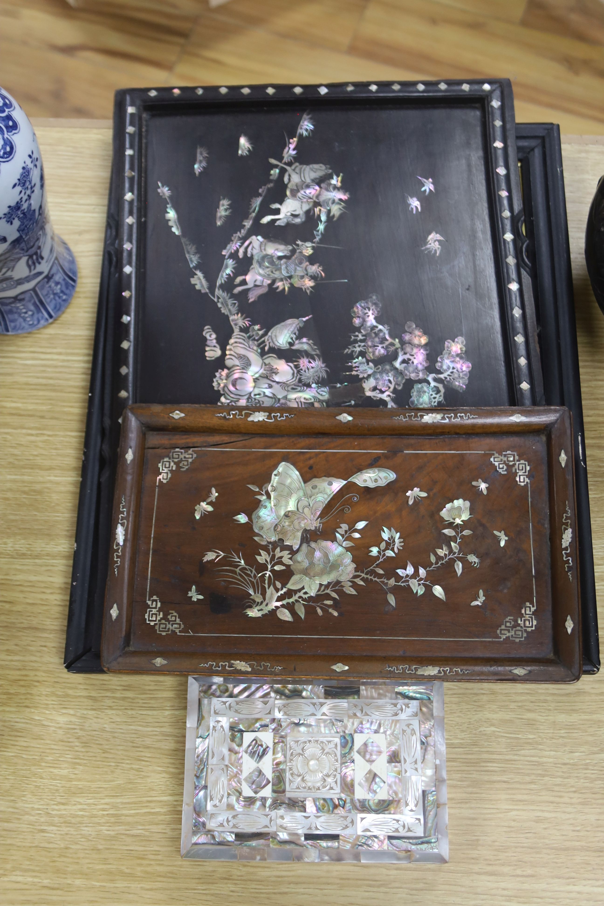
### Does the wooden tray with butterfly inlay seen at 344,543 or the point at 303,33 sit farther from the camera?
Between the wooden tray with butterfly inlay seen at 344,543 and the point at 303,33, the one lying at greater depth is the point at 303,33.

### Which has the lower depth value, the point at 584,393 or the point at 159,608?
Of the point at 584,393 and the point at 159,608, the shallower in depth is the point at 159,608.

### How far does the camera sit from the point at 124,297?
The point at 124,297 lies at roughly 27.5 inches from the camera.

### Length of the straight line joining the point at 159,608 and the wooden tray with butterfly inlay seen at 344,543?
As the crow flies, the point at 159,608 to the wooden tray with butterfly inlay seen at 344,543 is 4.8 inches.

